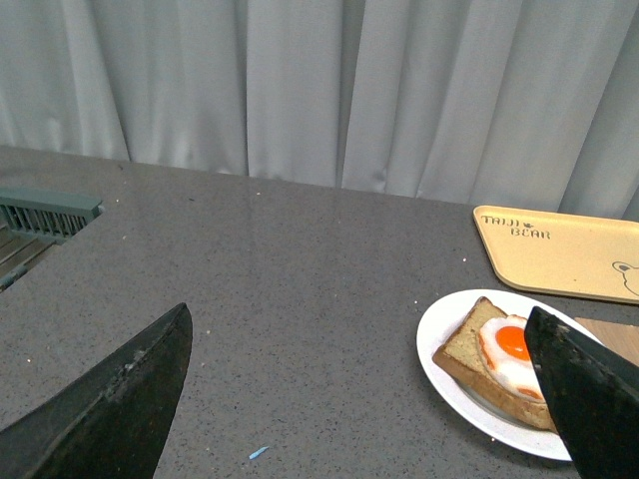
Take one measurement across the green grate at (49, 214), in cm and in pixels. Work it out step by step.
Real size ≈ 8.6 cm
Edge pixels: (46, 241), (52, 192)
Size in the image = √((52 − 46)² + (241 − 192)²) = 49 px
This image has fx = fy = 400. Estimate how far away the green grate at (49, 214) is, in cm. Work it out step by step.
Depth = focal length × real size / size in the image = 400 × 8.6 / 49 = 70.2 cm
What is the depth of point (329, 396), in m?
0.38
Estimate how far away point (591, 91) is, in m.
0.59
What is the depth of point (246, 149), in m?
0.76
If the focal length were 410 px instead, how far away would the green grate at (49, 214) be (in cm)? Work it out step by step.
Depth = focal length × real size / size in the image = 410 × 8.6 / 49 = 72.0 cm
